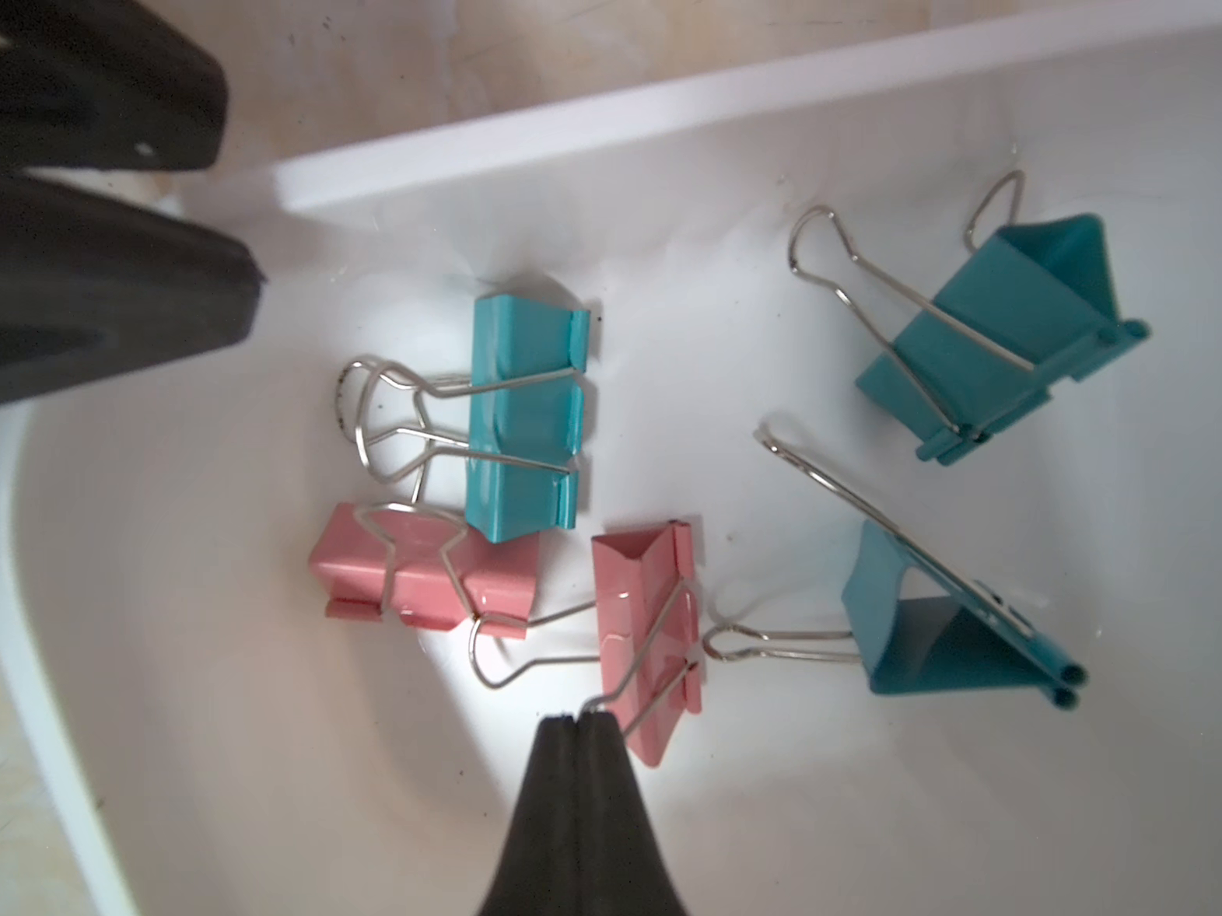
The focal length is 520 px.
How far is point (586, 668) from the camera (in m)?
0.15
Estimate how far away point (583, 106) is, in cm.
7.0
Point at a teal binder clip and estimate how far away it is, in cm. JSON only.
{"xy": [1020, 325], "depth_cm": 9.8}
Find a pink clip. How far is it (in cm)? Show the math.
Position in the image: (429, 539)
Edges: (310, 553), (536, 581)
Size in the image = √((536 − 310)² + (581 − 553)²) = 228 px
Actual size ≈ 5.6 cm
Distance from the camera = focal length × actual size / size in the image = 520 × 5.6 / 228 = 12.8 cm
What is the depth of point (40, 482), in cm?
7.3
